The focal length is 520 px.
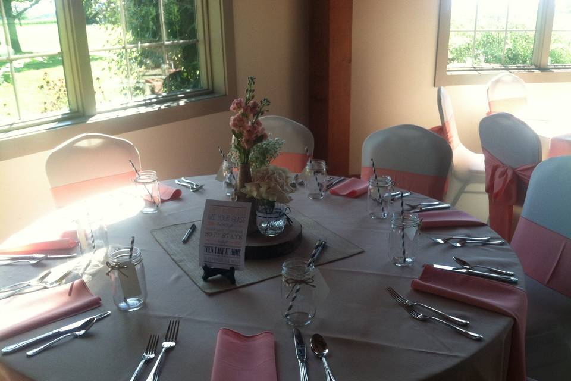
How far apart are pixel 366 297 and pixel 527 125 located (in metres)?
1.51

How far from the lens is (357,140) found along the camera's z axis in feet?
14.4

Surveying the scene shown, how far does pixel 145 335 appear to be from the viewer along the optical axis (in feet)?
3.76

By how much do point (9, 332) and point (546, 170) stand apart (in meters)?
1.70

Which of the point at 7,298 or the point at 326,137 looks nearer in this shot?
the point at 7,298

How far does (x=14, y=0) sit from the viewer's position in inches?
104

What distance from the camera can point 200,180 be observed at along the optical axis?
225 centimetres

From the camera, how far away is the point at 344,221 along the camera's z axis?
1.79 m

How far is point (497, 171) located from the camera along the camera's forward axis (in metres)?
2.47

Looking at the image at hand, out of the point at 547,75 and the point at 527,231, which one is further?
the point at 547,75

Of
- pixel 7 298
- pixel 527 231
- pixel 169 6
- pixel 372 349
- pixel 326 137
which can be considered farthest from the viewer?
pixel 326 137

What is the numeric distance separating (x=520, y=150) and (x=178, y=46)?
218cm

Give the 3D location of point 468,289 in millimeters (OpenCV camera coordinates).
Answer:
(462, 249, 1319)

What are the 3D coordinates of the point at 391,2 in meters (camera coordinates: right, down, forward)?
(0.84, -1.49, 4.14)

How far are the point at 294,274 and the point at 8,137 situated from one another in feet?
6.68

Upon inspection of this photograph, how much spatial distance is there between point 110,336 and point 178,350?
0.17 metres

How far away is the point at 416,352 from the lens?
108cm

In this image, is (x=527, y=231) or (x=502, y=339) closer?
(x=502, y=339)

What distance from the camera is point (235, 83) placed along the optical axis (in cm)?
364

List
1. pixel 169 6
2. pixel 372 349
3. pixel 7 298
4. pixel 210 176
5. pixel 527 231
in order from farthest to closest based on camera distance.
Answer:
pixel 169 6 → pixel 210 176 → pixel 527 231 → pixel 7 298 → pixel 372 349

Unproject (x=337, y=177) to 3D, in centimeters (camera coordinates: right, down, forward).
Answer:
(22, -5, 223)

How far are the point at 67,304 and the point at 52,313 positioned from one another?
0.05 metres

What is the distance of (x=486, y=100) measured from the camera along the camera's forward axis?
4539 mm
